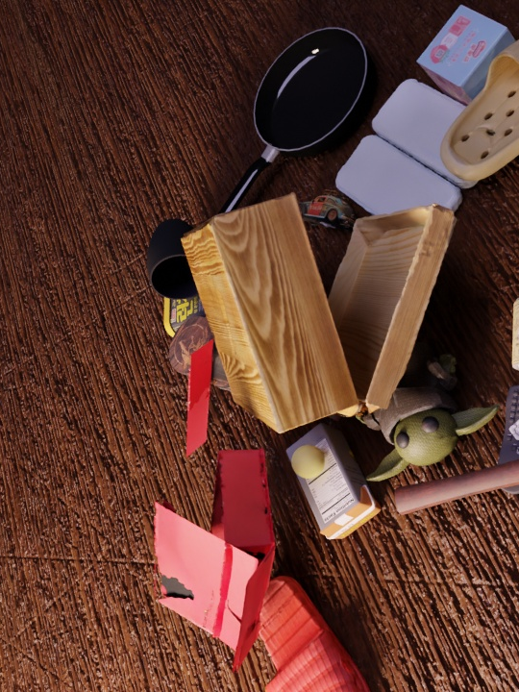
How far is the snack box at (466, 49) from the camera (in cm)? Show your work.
Opposite edges: (496, 21), (443, 91)
True size: about 11.5 cm
Size in the image = sqrt((496 - 443)^2 + (91 - 21)^2) = 88 px
Focal length: about 880 px
Depth = focal length * true size / size in the image = 880 * 11.5 / 88 = 115.0 cm
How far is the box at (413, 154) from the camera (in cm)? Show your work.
Opposite edges: (449, 97), (371, 214)
True size: about 18.8 cm
Size in the image = sqrt((449 - 371)^2 + (214 - 97)^2) = 141 px
Depth = focal length * true size / size in the image = 880 * 18.8 / 141 = 117.3 cm
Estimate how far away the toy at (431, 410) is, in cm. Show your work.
Opposite edges: (366, 479), (498, 406)
True size: about 17.6 cm
Size in the image = sqrt((498 - 366)^2 + (479 - 406)^2) = 151 px
Depth = focal length * true size / size in the image = 880 * 17.6 / 151 = 102.6 cm
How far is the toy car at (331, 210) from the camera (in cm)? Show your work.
Opposite edges: (299, 204), (354, 212)
True size: about 7.8 cm
Size in the image = sqrt((354 - 299)^2 + (212 - 204)^2) = 56 px
Depth = focal length * true size / size in the image = 880 * 7.8 / 56 = 122.6 cm
